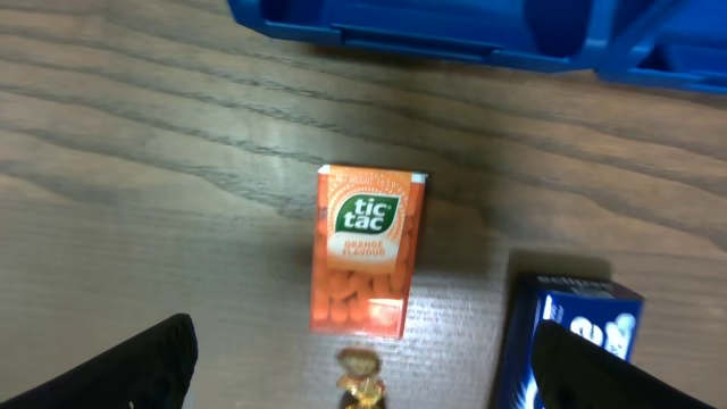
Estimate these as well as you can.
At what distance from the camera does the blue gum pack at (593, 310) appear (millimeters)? 127
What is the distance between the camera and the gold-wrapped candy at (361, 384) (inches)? 5.9
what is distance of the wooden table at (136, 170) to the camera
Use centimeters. 14.6
